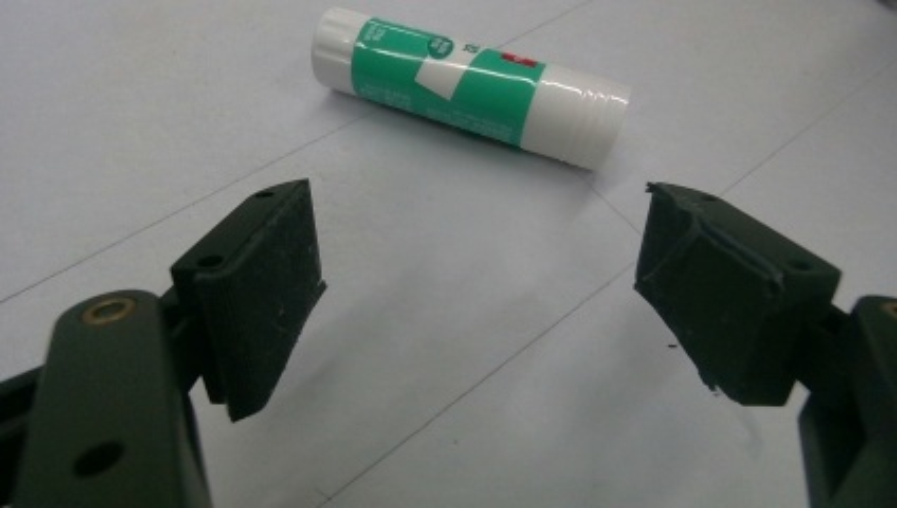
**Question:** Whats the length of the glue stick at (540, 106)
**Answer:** approximately 0.094 metres

